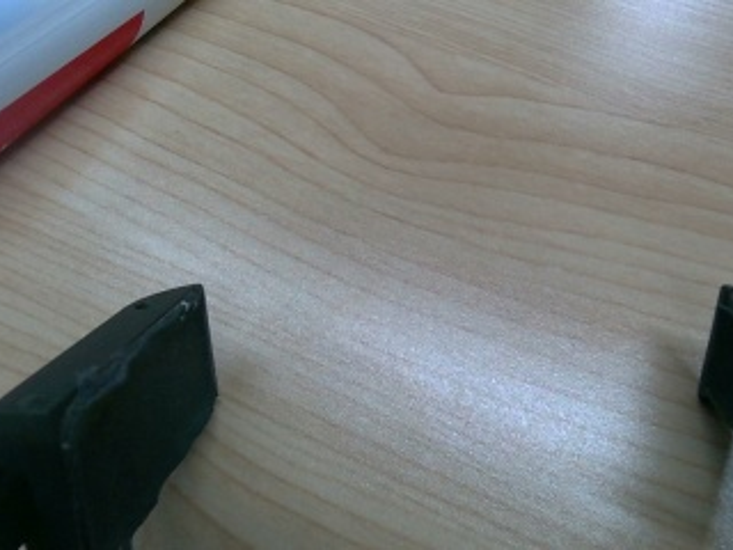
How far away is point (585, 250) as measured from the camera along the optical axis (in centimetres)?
10.8

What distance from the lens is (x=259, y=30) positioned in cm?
14.8

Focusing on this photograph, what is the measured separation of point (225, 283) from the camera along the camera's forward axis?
0.370 ft

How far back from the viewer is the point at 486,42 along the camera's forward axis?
0.456 feet

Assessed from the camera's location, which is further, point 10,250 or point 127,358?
point 10,250

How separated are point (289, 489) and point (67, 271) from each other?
7.0 centimetres

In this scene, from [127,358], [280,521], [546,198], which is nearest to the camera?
[127,358]

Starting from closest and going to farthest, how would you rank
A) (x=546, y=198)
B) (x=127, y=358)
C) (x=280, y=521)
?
1. (x=127, y=358)
2. (x=280, y=521)
3. (x=546, y=198)

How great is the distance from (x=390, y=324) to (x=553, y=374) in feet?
0.114

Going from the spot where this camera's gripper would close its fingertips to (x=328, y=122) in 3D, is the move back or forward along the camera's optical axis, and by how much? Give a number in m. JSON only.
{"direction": "forward", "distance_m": 0.019}

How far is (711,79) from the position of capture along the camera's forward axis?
127mm

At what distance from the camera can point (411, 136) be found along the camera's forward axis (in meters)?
0.126

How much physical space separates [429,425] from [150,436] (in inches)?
1.93

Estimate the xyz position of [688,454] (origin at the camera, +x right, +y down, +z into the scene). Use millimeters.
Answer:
(61, 34, 88)

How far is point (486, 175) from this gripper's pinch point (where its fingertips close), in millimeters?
33

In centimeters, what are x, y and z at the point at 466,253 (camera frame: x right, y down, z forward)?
(2.3, -0.5, 11.1)

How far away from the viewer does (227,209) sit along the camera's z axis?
0.121 metres

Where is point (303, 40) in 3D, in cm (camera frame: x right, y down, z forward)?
(-1.8, -6.7, 14.4)

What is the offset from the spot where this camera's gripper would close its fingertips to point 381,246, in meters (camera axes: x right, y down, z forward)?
(-0.015, -0.013, 0.002)

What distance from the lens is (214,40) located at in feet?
0.483

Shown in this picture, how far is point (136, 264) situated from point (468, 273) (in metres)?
0.074

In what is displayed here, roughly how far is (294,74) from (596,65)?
0.275ft

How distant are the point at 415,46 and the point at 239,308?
0.088 metres

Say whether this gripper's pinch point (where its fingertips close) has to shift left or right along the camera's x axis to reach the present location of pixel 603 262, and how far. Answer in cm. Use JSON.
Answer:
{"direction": "right", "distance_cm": 3.4}

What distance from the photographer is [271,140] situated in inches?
5.08

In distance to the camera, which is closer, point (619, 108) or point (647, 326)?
point (647, 326)

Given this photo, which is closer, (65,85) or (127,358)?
(127,358)
